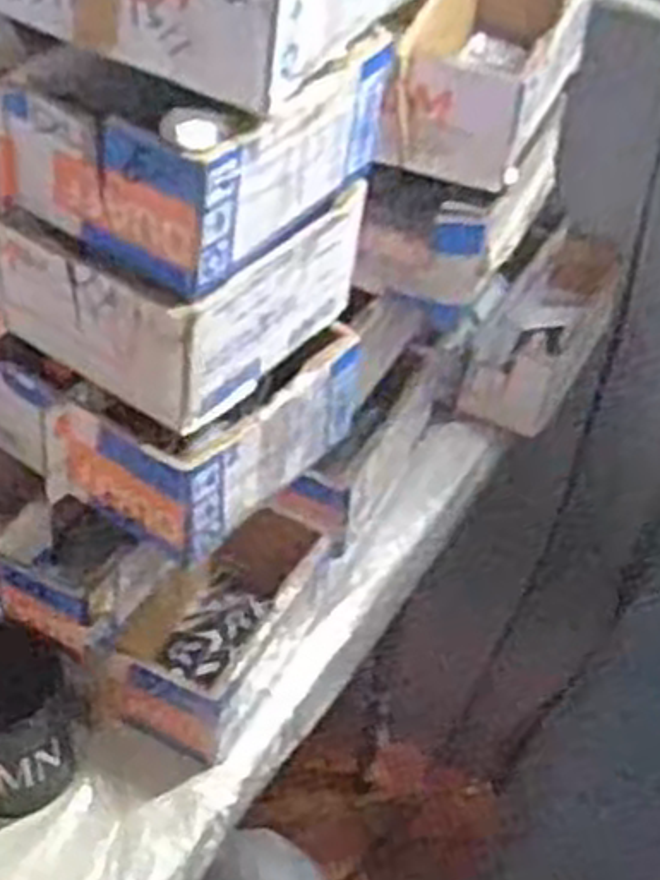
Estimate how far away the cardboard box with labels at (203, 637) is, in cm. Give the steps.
Endpoints: (294, 514), (147, 733)
True size ≈ 17.8 cm
Size in pixels = √((294 − 147)² + (733 − 514)²) = 264 px
Focal length ≈ 1280 px
Depth = focal length × true size ÷ size in pixels = 1280 × 17.8 ÷ 264 = 86.3 cm
